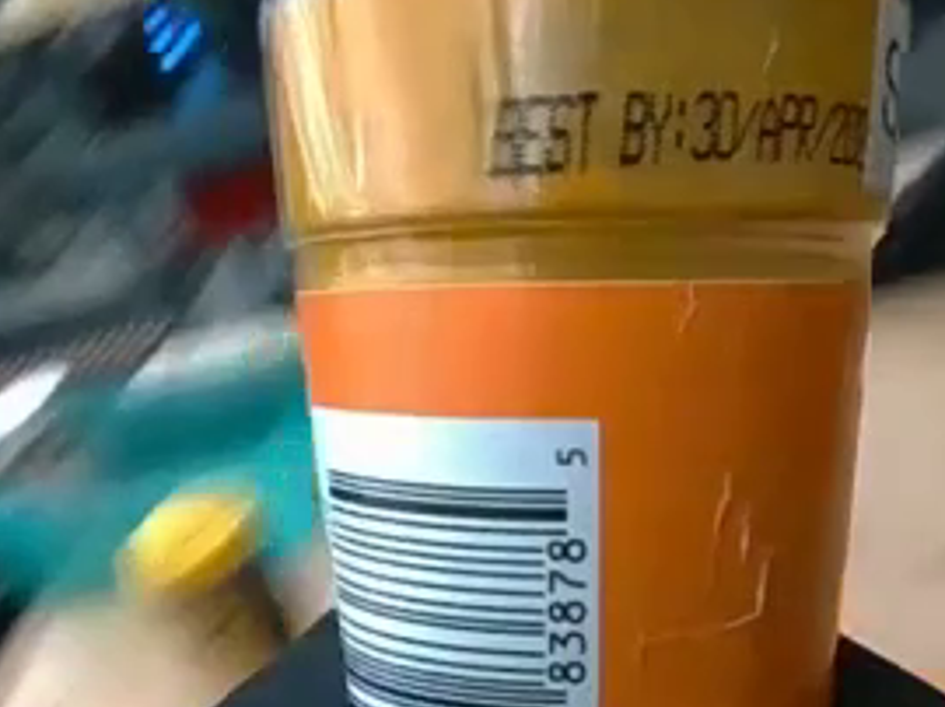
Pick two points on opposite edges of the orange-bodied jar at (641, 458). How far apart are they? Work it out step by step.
Actual size ≈ 3.5 cm
Opposite edges: (320, 458), (852, 458)
Size in pixels = 852 − 320 = 532 px
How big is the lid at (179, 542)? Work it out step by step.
Actual size ≈ 5.0 cm
Opposite edges: (127, 542), (260, 542)
Size in pixels = 260 − 127 = 133 px
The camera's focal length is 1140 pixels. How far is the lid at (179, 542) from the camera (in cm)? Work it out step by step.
Depth = focal length × actual size ÷ size in pixels = 1140 × 5.0 ÷ 133 = 42.9 cm
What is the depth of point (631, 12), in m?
0.062
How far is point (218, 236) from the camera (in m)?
2.423
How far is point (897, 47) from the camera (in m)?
0.072
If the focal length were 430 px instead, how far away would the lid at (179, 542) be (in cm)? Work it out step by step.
Depth = focal length × actual size ÷ size in pixels = 430 × 5.0 ÷ 133 = 16.2 cm
